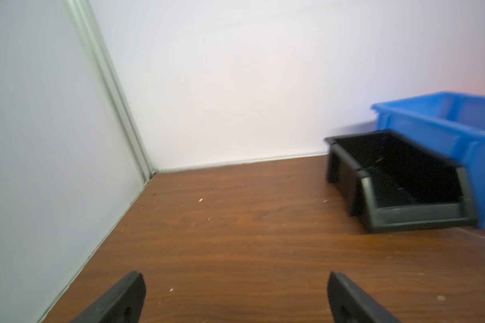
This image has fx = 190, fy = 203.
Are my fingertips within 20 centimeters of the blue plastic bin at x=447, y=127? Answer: Nope.
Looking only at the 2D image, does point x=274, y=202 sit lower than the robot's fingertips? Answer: Nope.
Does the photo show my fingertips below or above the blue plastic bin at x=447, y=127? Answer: Below.
